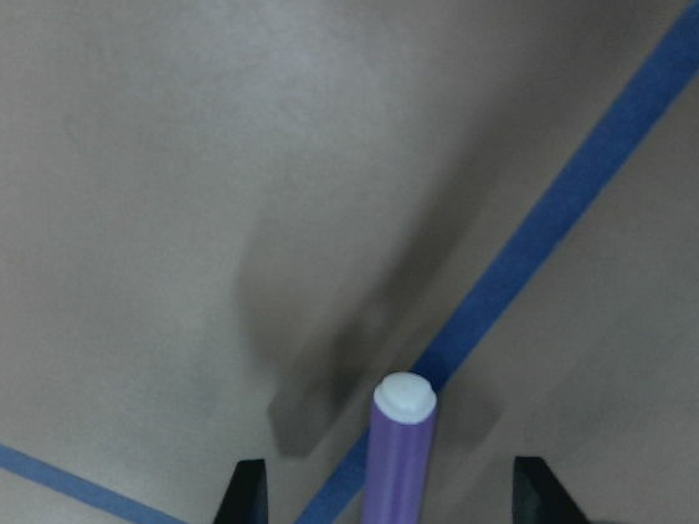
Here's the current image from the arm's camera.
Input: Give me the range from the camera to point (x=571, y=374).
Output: 14.8 centimeters
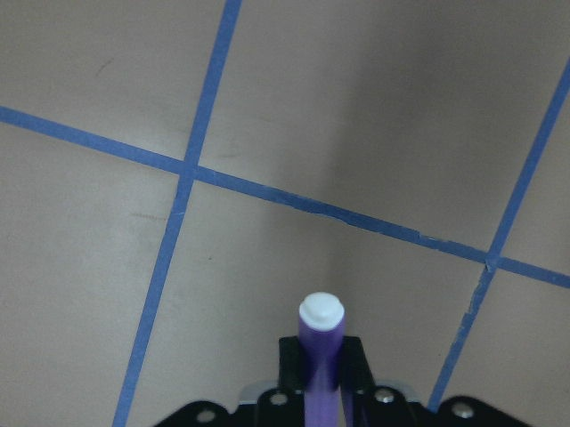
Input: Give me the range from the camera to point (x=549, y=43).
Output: 28.2 centimeters
